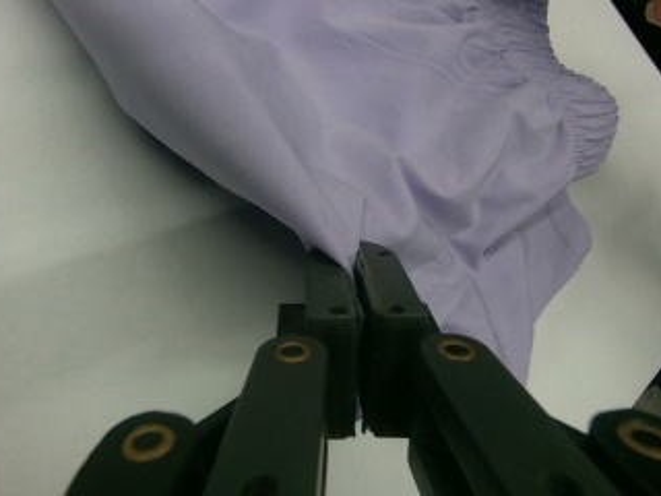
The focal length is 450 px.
Of the point at <379, 182> and the point at <395, 335>, the more remote from the camera is the point at <379, 182>.
In the depth comparison of the point at <58, 323> and the point at <608, 280>, the closer one is the point at <58, 323>.
Measured point to point, the point at <379, 182> and the point at <75, 304> are 9.8cm apart.
The distance between the lens and the point at <451, 439> is 6.0cm.
From the lens, the point at <63, 94> is about 14.1cm away.
